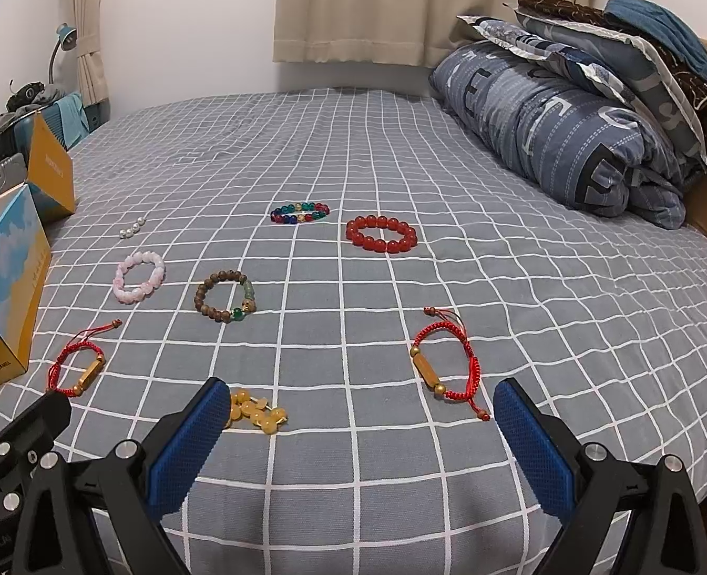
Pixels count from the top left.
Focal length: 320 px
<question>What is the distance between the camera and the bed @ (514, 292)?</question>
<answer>29.4 cm</answer>
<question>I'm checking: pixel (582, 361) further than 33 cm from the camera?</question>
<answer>Nope</answer>
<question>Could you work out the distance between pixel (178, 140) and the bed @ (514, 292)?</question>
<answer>95.6 cm</answer>
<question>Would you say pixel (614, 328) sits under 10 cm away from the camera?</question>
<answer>Nope</answer>
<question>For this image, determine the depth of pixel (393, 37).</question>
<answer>84.6 cm</answer>
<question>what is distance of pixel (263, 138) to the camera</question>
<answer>75.2 cm</answer>
